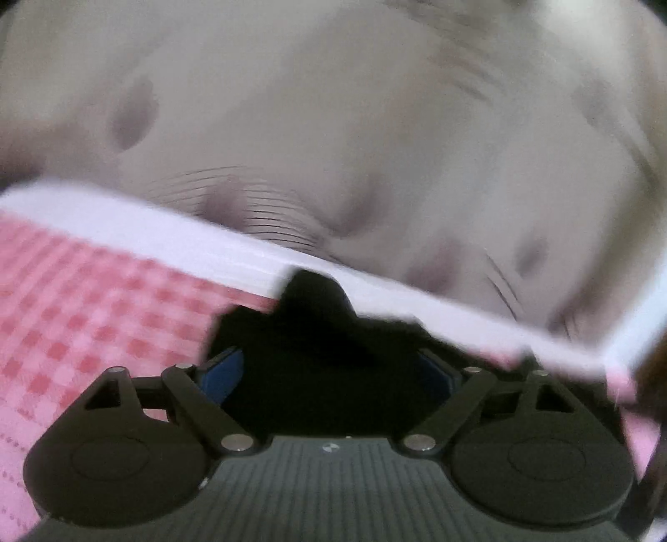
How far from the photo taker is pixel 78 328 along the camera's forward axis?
0.154 metres

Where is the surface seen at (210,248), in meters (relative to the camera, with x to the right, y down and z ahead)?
(-0.112, -0.029, 0.278)

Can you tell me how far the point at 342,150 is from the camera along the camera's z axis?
0.905 feet

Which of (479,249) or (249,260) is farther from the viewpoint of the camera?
(479,249)

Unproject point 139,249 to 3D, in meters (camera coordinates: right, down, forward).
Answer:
(-0.167, -0.026, 0.236)

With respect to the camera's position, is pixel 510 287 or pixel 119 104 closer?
pixel 119 104

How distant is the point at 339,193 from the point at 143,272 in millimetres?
195

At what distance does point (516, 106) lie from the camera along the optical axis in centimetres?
24.0

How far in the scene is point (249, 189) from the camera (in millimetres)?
297

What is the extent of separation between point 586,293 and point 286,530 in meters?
0.556

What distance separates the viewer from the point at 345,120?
25.9cm

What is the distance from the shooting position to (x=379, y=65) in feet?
0.748

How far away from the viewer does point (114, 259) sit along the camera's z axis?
0.214 meters

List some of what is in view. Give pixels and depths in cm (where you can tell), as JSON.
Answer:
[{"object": "small black garment", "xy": [317, 355]}, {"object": "pink checked cloth", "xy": [84, 300], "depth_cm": 17.1}]

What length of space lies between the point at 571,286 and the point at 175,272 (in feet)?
1.742

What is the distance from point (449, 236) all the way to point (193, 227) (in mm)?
276

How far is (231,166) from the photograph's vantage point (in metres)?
0.282
